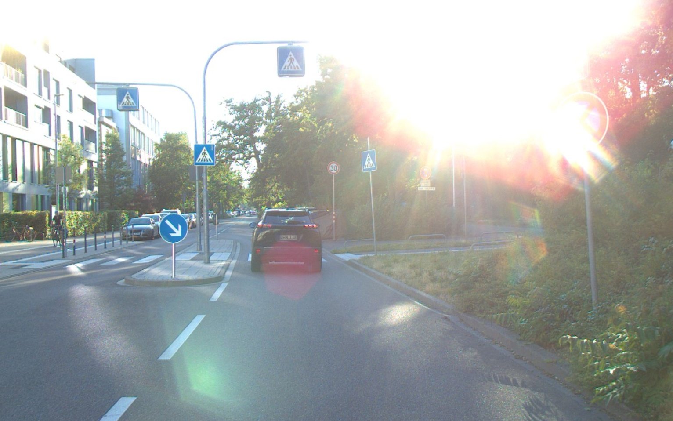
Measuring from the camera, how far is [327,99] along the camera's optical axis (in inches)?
1424

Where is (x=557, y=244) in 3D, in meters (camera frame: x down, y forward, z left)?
(0.55, 11.94, -3.73)

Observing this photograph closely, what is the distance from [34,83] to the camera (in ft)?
181

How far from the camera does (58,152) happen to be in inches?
2116

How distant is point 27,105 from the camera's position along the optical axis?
5321cm

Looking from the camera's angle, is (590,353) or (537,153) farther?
(537,153)

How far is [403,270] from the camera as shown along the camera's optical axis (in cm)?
1620

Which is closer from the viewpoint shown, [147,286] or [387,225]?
[147,286]

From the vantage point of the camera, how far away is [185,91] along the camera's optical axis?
2723 centimetres

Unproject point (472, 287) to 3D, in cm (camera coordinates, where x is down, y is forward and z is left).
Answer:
(109, 1053, -201)

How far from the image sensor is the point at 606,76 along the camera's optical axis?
3665 centimetres

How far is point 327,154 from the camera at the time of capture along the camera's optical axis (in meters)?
42.9

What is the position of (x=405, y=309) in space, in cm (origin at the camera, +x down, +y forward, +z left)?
(139, 1049, -102)

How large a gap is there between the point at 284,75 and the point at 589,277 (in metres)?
13.1

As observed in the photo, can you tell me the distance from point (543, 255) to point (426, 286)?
232 cm

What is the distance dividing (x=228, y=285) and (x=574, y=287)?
23.2ft

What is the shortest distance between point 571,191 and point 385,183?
96.5 ft

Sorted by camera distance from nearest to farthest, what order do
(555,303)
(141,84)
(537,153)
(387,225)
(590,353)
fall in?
(590,353), (555,303), (141,84), (387,225), (537,153)

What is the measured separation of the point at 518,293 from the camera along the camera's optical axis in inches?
309

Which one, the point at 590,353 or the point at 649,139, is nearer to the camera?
the point at 590,353

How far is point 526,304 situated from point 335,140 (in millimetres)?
34483

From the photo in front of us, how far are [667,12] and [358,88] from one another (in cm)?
2856

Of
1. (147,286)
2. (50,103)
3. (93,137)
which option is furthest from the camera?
(93,137)
